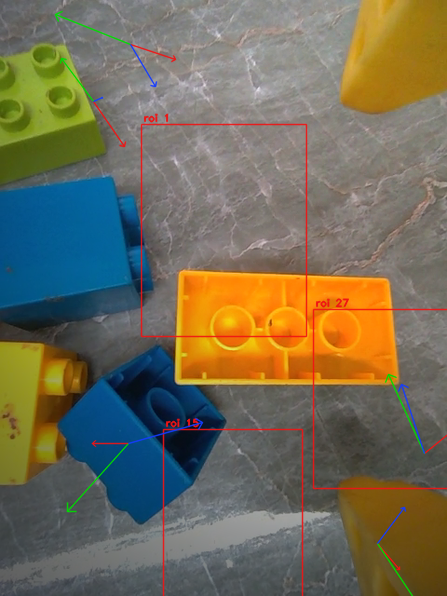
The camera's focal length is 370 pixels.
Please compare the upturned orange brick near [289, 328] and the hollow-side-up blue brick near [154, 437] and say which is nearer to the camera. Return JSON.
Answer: {"estimate": "hollow-side-up blue brick"}
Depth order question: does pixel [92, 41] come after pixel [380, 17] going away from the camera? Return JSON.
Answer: {"estimate": true}
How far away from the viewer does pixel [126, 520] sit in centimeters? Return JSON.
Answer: {"estimate_cm": 10.8}
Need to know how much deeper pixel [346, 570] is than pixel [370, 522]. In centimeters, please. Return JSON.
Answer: {"estimate_cm": 3.5}
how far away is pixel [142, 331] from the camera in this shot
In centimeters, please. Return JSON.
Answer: {"estimate_cm": 12.1}
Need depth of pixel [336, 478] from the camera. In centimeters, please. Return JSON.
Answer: {"estimate_cm": 11.7}
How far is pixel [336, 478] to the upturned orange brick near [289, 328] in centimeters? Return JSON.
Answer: {"estimate_cm": 5.3}
